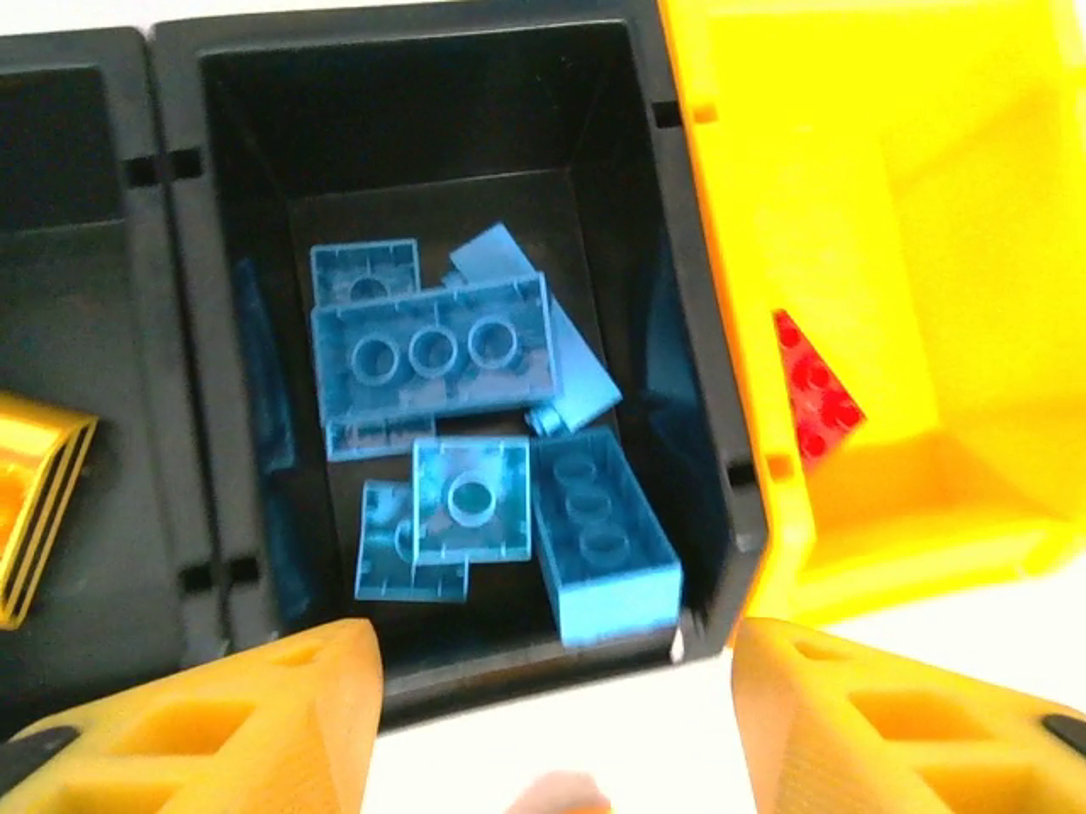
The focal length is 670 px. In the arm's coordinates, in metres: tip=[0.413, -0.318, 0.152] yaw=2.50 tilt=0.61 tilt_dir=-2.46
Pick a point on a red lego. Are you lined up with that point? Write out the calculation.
Red lego: pixel (817, 392)
Spot straight below the gripper: (490, 567)
Error right in the image ≈ 0.106 m
Error up in the image ≈ 0.055 m
Image right, in the arm's axes = (cos(yaw), sin(yaw)) = (cos(2.50), sin(2.50)) = (-0.801, 0.598)
Image up, in the arm's axes = (-sin(yaw), cos(yaw)) = (-0.598, -0.801)
Move = error right × image right + error up × image up = 0.106 × (-0.801, 0.598) + 0.055 × (-0.598, -0.801) = (-0.118, 0.019) m
Goal = tip + move = (0.413, -0.318) + (-0.118, 0.019) = (0.295, -0.299) m
Length of the move = √((-0.118)² + 0.019²) = 0.120 m
Lined up (within 0.02 m)? 0.120 ≥ 0.02, so no
